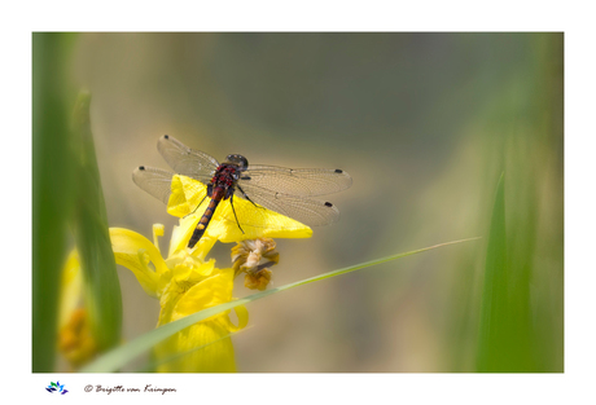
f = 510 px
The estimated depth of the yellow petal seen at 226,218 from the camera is 137 mm.
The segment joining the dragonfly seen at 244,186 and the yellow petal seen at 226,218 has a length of 18 mm.
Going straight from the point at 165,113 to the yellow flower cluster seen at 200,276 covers 112 mm.
